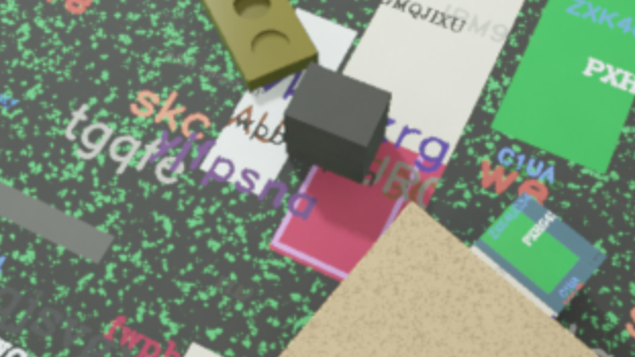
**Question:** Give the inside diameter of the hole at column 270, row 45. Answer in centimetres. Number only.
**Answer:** 2

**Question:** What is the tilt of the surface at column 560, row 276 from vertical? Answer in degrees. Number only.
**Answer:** 90

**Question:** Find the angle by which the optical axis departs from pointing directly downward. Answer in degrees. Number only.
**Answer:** 25

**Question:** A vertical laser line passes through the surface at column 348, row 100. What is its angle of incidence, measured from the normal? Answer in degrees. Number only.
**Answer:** 0

